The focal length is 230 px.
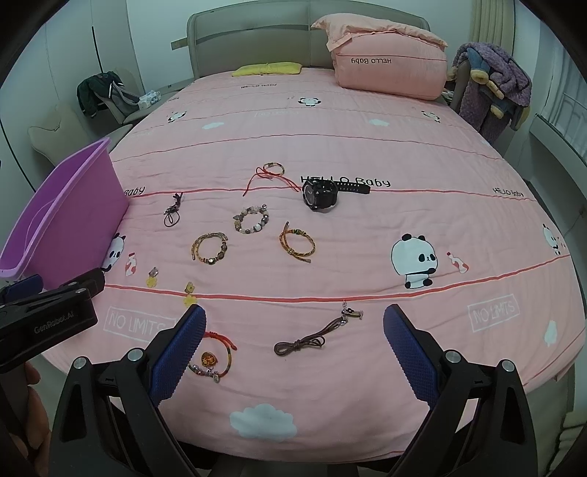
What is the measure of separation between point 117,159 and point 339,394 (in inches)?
38.27

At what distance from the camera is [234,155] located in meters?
0.532

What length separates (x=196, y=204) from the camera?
1.390 feet

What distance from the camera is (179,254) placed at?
349 millimetres

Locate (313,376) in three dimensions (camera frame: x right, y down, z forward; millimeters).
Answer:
(22, 150, 239)

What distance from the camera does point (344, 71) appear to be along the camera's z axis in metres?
0.835

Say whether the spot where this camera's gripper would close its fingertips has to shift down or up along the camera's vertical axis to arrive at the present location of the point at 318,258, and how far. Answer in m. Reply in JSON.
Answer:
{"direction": "up", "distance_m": 0.024}

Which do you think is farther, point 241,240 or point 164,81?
point 164,81

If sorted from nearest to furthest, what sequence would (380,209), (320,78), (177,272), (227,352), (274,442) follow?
(274,442), (227,352), (177,272), (380,209), (320,78)

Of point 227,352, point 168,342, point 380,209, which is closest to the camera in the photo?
point 168,342

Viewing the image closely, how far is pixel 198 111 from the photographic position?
2.585 feet

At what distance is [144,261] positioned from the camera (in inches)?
13.51

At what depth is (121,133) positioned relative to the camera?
2.870 ft

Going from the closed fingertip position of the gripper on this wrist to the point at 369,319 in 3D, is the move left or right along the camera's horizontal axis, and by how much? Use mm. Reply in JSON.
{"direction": "right", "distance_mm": 97}

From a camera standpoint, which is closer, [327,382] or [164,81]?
[327,382]

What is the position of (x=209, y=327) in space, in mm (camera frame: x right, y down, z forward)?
(-116, 105, 277)

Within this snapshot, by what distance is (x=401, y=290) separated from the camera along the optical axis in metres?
0.303

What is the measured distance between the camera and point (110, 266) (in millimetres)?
337

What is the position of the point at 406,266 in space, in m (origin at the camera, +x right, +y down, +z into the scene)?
(0.177, 0.026, 0.327)

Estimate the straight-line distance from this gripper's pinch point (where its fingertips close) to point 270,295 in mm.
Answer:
178

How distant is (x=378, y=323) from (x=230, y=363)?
19.8cm

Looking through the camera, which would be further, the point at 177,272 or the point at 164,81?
the point at 164,81

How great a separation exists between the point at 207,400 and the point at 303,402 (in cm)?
12.0

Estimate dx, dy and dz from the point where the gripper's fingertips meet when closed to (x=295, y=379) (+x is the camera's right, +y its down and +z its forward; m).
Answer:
(0.000, 0.117, 0.108)

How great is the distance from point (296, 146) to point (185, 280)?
0.429 meters

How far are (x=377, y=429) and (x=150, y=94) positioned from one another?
1.871m

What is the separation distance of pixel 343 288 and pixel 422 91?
4.006 ft
